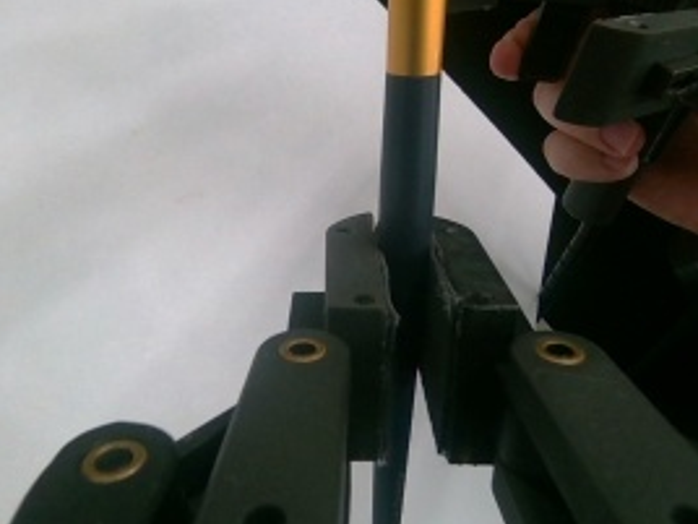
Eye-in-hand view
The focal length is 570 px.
Query: What's the distance from my viewpoint to point column 506, row 407 (centimeters)? Answer in a sentence.
Result: Point column 506, row 407 has a depth from the camera of 7.6cm.
Query: Point column 449, row 499 is how far from the camera (centimeters)? Answer in a sentence.
Result: Point column 449, row 499 sits 24.1cm from the camera.
Query: Of point column 446, row 415 and point column 24, row 118, which one is farther from the camera? Answer in a sentence.
Result: Measured from the camera, the farther of point column 24, row 118 and point column 446, row 415 is point column 24, row 118.
Query: What's the camera's distance to point column 53, row 407 (centimeters)? Answer in a sentence.
Result: Point column 53, row 407 lies at roughly 15.7cm from the camera.
Query: What's the camera's distance to point column 595, row 160 (centimeters)? Answer in a sentence.
Result: From the lens, point column 595, row 160 is about 22.9cm away.
Query: How far into the scene is point column 501, row 355, counting from the camera (centimeters)? Answer in a sentence.
Result: The camera sees point column 501, row 355 at a depth of 7.7cm.
